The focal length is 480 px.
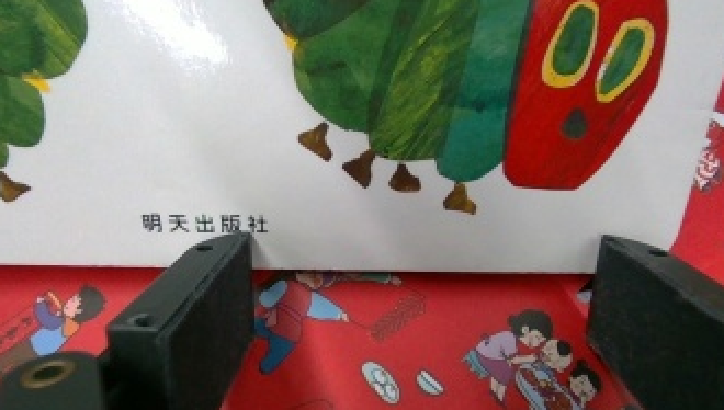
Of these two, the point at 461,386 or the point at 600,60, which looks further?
the point at 461,386

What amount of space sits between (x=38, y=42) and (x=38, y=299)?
0.059m

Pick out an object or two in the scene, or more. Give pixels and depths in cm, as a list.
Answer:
- red book (404, 402): 9.4 cm
- white cover (242, 106): 7.9 cm

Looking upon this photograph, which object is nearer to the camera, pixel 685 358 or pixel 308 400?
pixel 685 358

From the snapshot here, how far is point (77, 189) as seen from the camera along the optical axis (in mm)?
86

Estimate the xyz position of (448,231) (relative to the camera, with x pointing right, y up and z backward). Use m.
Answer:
(0.016, -0.005, -0.086)

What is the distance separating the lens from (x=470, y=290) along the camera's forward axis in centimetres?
10.5

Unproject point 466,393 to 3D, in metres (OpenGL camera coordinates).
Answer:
(0.021, -0.038, -0.095)

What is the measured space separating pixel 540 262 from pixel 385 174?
0.111ft

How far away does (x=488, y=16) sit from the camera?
73 mm

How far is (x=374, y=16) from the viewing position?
0.241ft

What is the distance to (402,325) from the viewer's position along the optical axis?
0.102 m

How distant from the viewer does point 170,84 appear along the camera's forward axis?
7.8cm

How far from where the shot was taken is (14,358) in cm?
10.1

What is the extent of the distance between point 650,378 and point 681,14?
5.6 cm

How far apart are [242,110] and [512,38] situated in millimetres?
44

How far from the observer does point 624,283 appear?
0.255 ft
